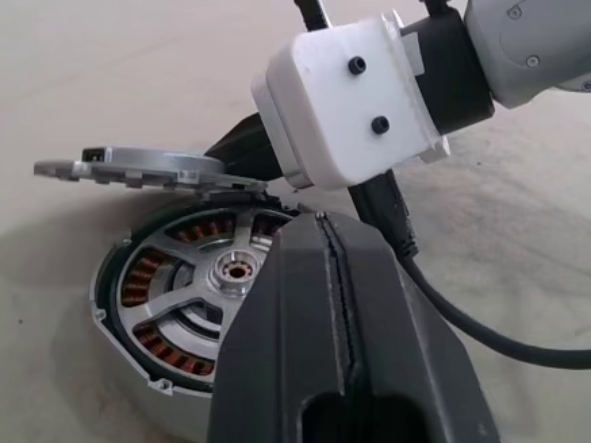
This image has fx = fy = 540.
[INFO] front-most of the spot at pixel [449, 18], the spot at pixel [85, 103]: spot at pixel [449, 18]
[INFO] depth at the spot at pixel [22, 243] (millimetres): 226
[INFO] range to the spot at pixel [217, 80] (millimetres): 382
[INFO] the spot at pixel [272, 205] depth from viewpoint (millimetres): 216
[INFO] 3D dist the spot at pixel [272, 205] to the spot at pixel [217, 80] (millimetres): 198
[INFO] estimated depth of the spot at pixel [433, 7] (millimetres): 200
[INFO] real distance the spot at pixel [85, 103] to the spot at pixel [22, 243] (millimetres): 145
